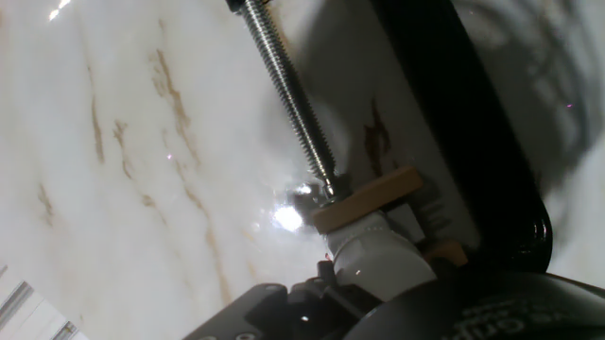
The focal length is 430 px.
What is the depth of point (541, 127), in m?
0.297
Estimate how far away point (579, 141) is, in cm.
29.6
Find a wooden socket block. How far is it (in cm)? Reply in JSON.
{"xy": [367, 199], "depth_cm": 25.5}
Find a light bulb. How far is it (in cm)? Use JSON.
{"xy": [378, 260], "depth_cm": 19.3}
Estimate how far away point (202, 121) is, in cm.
30.9
